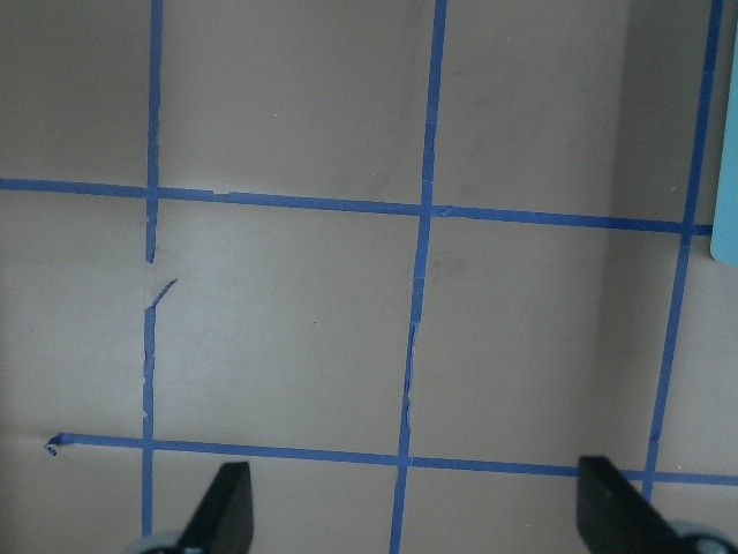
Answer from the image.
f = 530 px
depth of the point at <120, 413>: 50.8 cm
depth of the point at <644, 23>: 45.9 cm
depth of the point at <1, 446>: 51.2 cm
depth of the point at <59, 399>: 50.5 cm
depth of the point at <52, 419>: 50.8 cm
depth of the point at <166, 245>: 48.5 cm
